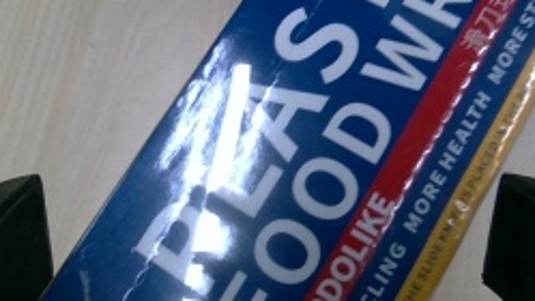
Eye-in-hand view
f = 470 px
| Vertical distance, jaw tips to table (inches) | 4.0 |
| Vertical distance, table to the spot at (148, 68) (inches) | 0.0 |
